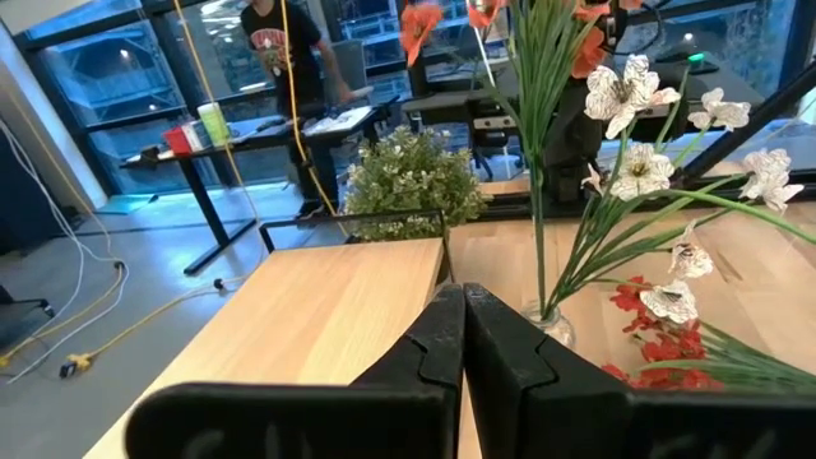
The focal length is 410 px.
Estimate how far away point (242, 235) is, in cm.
338.0
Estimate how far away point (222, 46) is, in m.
3.679
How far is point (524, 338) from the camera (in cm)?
7.3
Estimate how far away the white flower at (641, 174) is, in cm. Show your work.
Actual size ≈ 2.8 cm
Edges: (621, 166), (669, 185)
Size in the image = √((669 - 621)² + (185 - 166)²) = 52 px
Distance from the camera = focal length × actual size / size in the image = 410 × 2.8 / 52 = 22.1 cm
